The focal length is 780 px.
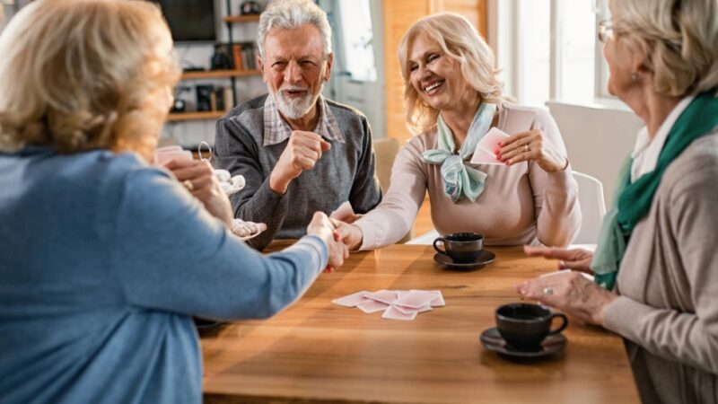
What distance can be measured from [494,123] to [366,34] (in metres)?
4.20

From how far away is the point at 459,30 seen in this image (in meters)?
2.46

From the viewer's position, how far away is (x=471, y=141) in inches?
94.3

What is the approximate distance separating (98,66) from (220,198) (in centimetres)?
56

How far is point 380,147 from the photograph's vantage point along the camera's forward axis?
3604 millimetres

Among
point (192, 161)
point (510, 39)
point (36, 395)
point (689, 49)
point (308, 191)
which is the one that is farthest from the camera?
point (510, 39)

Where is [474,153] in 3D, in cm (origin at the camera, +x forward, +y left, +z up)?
(224, -33, 14)

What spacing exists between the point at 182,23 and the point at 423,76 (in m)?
6.29

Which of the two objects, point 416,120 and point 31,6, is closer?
point 31,6

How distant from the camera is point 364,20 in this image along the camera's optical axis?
652 centimetres

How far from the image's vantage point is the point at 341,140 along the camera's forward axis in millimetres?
2732

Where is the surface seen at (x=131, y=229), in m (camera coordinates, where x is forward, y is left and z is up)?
(1.08, 0.32, -0.04)

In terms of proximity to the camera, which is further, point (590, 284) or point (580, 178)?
point (580, 178)

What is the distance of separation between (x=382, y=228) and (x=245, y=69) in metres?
6.31

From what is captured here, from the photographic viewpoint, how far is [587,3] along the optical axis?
15.3ft

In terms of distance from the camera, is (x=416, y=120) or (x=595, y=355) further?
(x=416, y=120)

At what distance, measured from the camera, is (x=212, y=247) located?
114 centimetres

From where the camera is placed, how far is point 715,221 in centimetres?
130

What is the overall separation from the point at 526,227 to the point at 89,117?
158cm

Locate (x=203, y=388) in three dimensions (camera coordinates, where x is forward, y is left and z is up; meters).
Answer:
(1.31, 0.26, -0.31)

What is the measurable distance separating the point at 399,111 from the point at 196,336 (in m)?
4.90

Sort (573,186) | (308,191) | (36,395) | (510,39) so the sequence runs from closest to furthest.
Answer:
1. (36,395)
2. (573,186)
3. (308,191)
4. (510,39)

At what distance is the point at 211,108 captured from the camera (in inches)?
335
